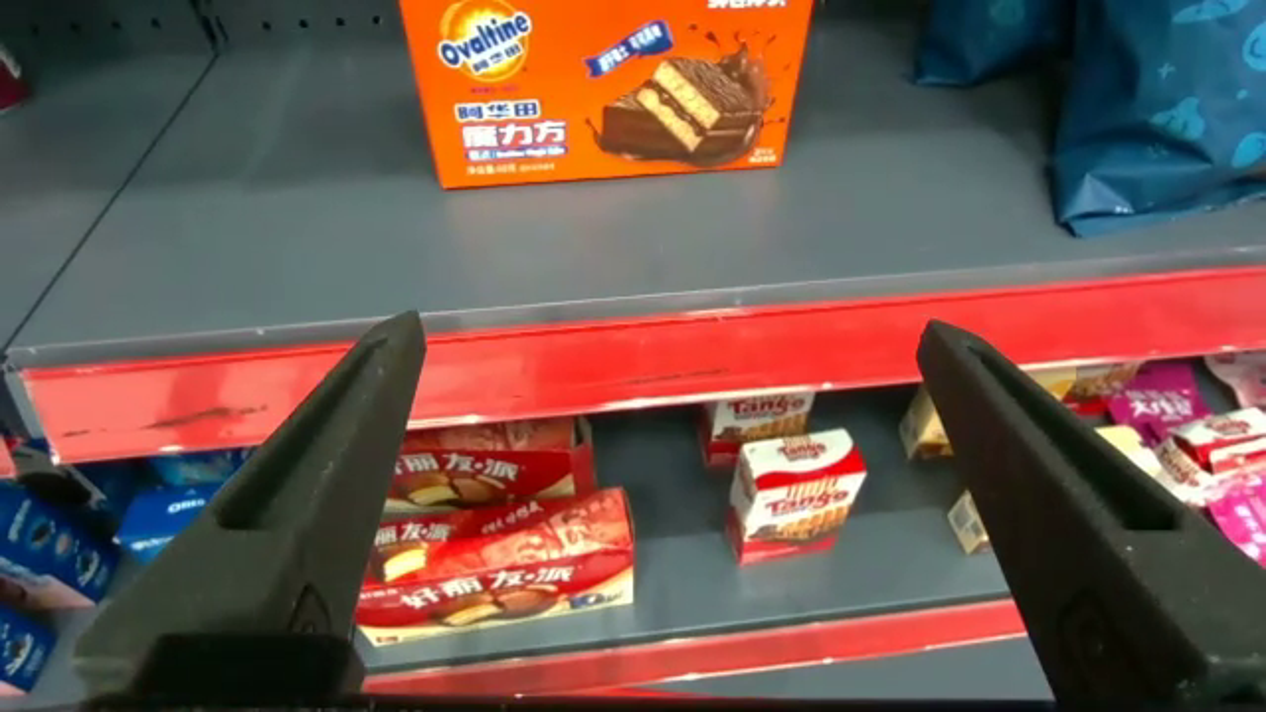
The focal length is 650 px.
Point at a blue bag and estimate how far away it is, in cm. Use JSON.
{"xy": [1148, 99], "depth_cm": 27.9}
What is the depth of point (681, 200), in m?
0.321
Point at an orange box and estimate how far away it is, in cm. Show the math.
Location: (602, 89)
Endpoints: (420, 94), (794, 94)
Size in the image = 794 - 420 = 374 px
Real size ≈ 17.4 cm
Distance from the camera = focal length · real size / size in the image = 650 · 17.4 / 374 = 30.2 cm
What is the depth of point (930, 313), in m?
0.283
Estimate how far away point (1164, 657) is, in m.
0.066
